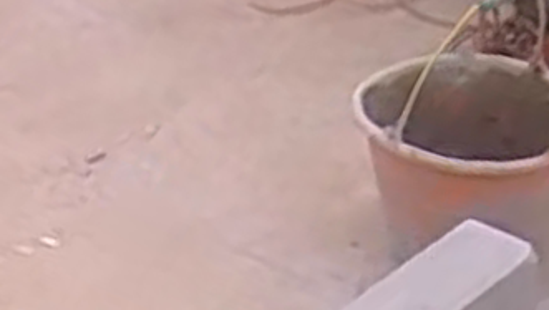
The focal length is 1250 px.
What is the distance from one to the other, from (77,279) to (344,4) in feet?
3.290

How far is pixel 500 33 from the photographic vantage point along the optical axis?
217.9 cm

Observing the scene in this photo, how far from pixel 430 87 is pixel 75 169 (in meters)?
0.605

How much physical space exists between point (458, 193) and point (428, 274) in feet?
0.682

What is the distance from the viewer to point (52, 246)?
6.122 feet

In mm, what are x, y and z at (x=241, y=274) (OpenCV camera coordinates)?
(-46, 169, 1778)

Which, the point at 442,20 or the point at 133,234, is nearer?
the point at 133,234

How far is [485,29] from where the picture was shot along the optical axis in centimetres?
222.0

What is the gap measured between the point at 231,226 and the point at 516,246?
2.120 feet

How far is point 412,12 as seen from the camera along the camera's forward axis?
2.495 meters

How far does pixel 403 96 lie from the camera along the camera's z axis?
1.796 m

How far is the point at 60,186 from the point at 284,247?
416 mm

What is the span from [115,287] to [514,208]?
0.573m

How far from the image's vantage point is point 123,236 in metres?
1.880

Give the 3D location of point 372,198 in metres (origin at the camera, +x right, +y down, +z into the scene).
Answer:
(0.142, 0.063, 1.818)

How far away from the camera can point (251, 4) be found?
2.627m

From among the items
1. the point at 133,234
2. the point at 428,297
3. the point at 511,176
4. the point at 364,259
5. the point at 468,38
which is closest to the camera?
the point at 428,297

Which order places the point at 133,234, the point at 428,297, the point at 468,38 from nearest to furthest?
the point at 428,297 → the point at 133,234 → the point at 468,38

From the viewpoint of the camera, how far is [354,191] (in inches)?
73.33

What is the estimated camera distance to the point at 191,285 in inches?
69.78

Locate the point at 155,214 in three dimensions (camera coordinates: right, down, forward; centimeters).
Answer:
(-18.1, 9.1, 193.5)

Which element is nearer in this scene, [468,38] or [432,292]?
[432,292]

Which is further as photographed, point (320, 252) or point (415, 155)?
point (320, 252)
